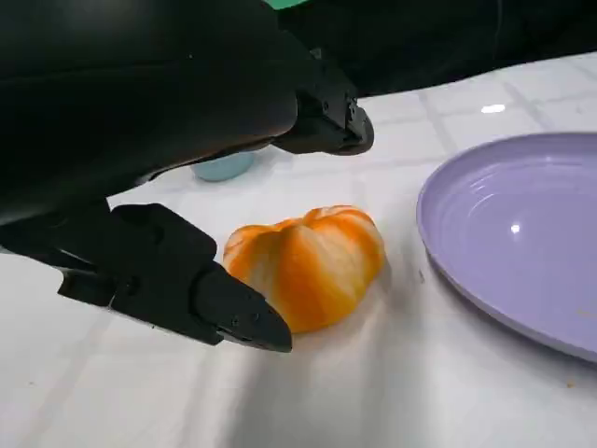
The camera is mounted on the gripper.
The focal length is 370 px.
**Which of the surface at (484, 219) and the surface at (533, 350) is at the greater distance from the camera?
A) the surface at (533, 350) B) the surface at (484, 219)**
B)

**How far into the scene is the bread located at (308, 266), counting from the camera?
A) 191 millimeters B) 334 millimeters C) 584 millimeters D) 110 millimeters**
A)

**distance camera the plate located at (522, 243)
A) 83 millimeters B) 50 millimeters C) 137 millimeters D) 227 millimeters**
D)

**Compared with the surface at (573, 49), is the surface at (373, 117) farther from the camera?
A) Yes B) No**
B)

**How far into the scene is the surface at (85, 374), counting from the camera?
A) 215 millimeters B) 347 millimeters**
A)

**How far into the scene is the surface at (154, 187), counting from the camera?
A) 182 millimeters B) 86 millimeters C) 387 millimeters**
C)

